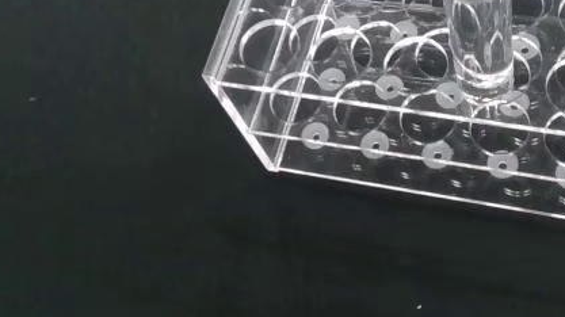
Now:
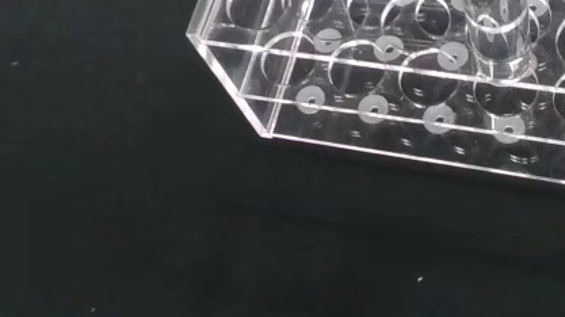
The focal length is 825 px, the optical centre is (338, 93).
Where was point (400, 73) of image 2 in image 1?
[400, 114]
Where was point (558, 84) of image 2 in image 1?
[549, 124]
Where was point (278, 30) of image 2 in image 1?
[285, 71]
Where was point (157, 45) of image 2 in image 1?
[169, 83]
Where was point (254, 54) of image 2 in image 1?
[263, 94]
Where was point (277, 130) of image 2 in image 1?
[283, 164]
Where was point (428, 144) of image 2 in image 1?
[427, 178]
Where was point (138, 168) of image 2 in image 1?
[150, 201]
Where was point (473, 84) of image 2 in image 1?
[469, 124]
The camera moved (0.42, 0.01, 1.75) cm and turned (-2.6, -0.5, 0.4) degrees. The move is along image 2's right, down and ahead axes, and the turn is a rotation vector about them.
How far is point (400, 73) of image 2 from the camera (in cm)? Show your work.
Match in image 1: (400, 114)
Lens distortion: small
With the camera's turn undone = (400, 114) rotated by (2.6, 0.5, -0.4) degrees = (407, 76)
Disparity in x = 407 − 400 = 7 px, too small to triangulate
Estimated depth ≈ 29.6 cm
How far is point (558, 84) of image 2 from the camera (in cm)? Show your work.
Match in image 1: (549, 124)
Lens distortion: small
With the camera's turn undone = (549, 124) rotated by (2.6, 0.5, -0.4) degrees = (557, 85)
Disparity in x = 557 − 558 = -1 px, too small to triangulate
Estimated depth ≈ 28.1 cm
